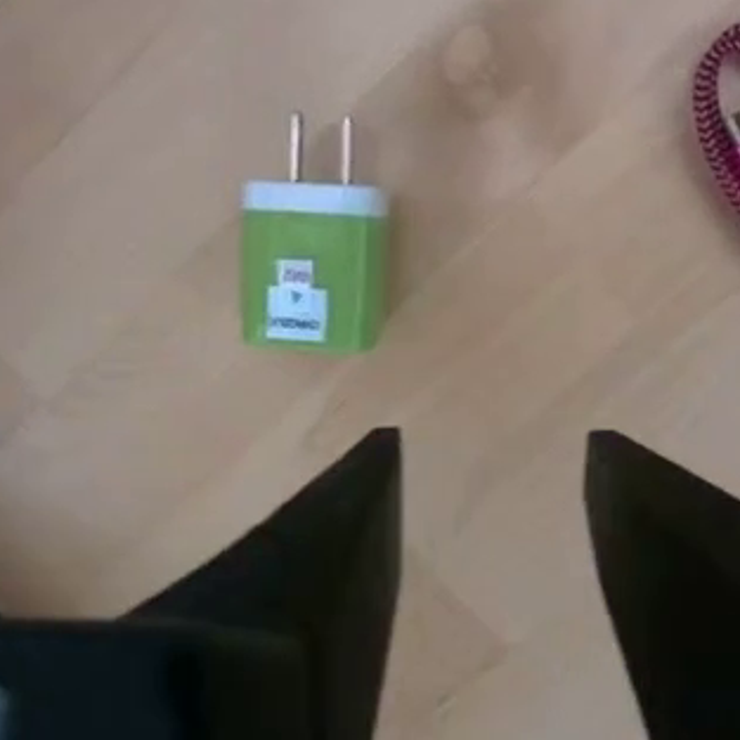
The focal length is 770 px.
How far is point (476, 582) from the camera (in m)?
0.21
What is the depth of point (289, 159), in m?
0.19
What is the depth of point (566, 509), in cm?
20.4
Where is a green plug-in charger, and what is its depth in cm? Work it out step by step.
Location: (313, 223)
Edge pixels: (241, 232), (385, 235)
Size in the image = √((385 − 241)² + (235 − 232)²) = 144 px
Real size ≈ 3.1 cm
Distance = focal length × real size ÷ size in the image = 770 × 3.1 ÷ 144 = 16.6 cm
